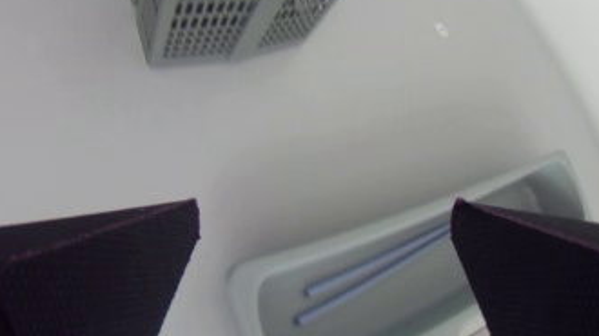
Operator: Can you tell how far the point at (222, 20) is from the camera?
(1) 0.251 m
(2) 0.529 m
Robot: 1
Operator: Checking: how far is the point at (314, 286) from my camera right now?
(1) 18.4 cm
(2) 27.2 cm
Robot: 2
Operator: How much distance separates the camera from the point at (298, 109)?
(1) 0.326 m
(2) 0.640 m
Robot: 1
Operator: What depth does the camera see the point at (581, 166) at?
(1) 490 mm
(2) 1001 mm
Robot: 1
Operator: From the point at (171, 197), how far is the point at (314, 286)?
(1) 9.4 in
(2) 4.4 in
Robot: 2
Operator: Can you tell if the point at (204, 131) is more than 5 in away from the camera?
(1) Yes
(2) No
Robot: 1
